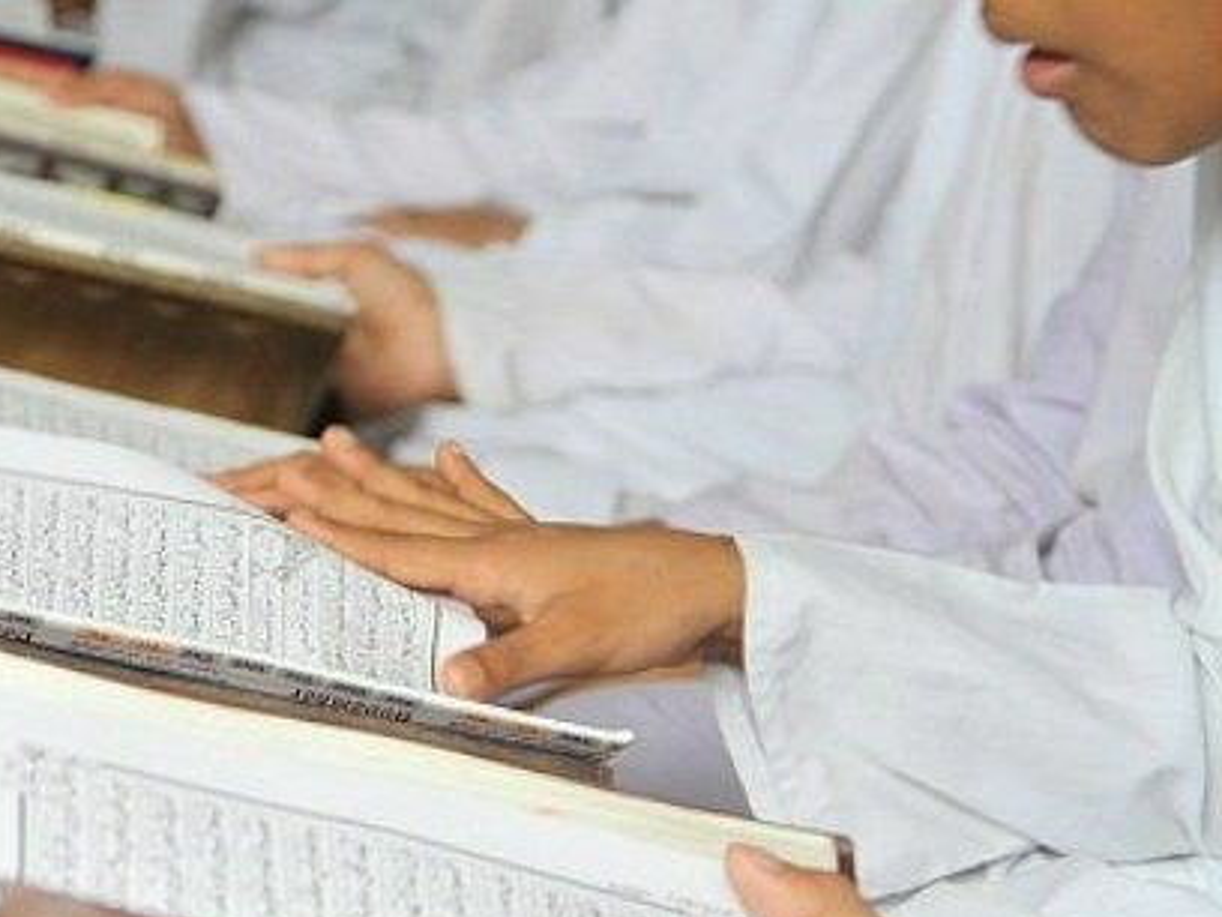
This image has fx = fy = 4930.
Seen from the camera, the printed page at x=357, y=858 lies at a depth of 1.28 meters.
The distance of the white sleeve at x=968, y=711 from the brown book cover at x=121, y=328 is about 0.44 meters.
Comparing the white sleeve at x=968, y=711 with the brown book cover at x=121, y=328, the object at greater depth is the brown book cover.
